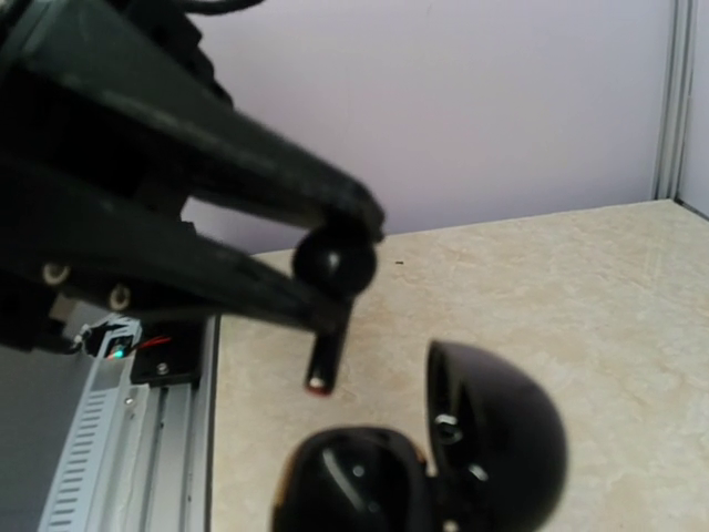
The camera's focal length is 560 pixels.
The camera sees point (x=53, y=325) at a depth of 15.0 centimetres.
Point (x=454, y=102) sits 77.4 centimetres from the camera.
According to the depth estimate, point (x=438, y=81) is 75.7 centimetres from the camera.
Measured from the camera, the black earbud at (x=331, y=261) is 9.9 centimetres away.
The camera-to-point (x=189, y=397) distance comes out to 50.2 centimetres.
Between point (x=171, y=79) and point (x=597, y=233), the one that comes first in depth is point (x=171, y=79).
